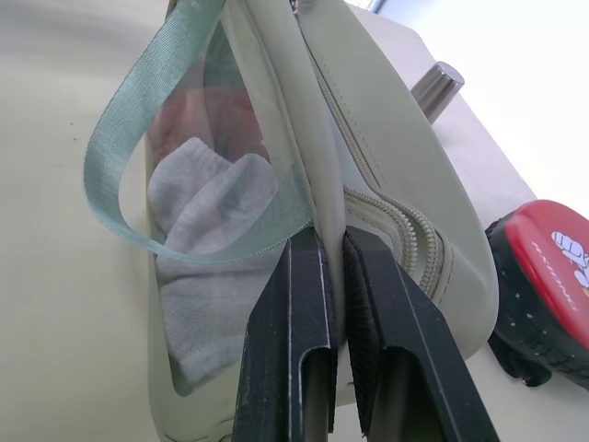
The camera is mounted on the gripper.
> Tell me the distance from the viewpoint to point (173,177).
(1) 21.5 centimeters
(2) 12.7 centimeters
1
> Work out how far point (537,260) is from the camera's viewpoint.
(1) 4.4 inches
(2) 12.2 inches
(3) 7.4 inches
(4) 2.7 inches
2
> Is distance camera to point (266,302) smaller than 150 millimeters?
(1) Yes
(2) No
1
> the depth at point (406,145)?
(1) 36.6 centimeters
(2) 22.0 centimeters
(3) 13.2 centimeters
3
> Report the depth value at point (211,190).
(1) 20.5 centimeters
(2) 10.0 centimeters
1
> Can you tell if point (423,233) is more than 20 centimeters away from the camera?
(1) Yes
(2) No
2
